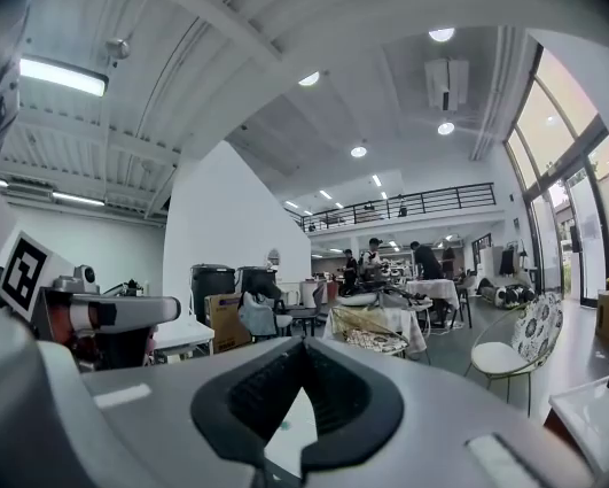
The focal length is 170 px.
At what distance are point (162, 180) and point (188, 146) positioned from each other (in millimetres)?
1100

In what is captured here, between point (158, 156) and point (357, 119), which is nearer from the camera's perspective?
point (158, 156)

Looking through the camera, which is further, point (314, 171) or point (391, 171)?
point (314, 171)

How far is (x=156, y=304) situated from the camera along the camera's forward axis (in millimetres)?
124

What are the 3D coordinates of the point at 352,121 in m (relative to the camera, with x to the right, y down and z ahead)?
(1.608, -4.155, 5.114)

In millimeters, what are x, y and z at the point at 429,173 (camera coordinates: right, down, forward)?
(4563, -2615, 5365)

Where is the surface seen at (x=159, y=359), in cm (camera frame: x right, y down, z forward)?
(-171.6, 134.6, 144.7)

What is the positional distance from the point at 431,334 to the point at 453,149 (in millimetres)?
6380

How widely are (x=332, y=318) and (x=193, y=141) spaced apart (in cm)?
247.7

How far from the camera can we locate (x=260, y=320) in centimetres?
156.4

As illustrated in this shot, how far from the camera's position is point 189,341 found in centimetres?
101.7

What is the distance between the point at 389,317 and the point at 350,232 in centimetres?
559.4

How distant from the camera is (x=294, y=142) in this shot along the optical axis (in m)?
6.302

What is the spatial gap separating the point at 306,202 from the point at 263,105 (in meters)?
7.330

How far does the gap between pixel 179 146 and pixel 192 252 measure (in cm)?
148.4

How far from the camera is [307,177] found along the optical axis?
303.08 inches

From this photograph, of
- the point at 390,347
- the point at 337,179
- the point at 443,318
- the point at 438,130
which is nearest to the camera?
the point at 390,347

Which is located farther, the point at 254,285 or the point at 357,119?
the point at 357,119

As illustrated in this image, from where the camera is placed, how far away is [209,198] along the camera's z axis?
2623 millimetres

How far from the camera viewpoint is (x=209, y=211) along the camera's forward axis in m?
2.602

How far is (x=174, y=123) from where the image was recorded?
4.959ft

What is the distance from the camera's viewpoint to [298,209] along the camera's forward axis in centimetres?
866.0

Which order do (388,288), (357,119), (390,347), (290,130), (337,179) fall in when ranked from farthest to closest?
(337,179) → (290,130) → (357,119) → (388,288) → (390,347)
